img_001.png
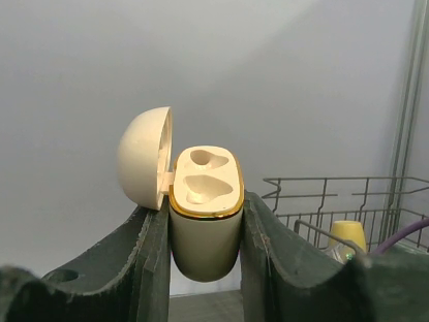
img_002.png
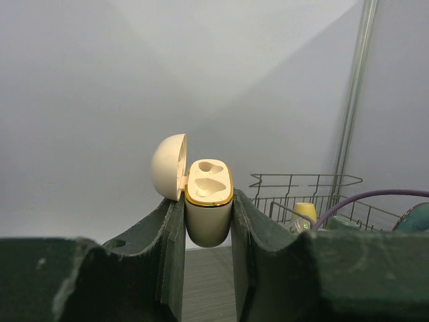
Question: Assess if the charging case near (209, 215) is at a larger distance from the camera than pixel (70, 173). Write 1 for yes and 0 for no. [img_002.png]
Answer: 0

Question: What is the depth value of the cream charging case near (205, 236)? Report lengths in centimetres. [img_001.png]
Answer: 11.6 cm

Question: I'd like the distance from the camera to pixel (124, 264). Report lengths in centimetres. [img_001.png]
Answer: 8.1 cm

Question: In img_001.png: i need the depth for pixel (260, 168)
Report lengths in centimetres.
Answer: 84.6 cm

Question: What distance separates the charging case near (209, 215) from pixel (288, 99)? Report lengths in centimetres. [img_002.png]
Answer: 81.0 cm

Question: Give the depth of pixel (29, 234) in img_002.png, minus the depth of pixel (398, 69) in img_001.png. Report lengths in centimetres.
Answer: -34.3 cm

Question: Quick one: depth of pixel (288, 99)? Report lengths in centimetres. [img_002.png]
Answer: 85.4 cm

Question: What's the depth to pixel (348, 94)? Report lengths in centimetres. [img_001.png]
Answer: 91.2 cm

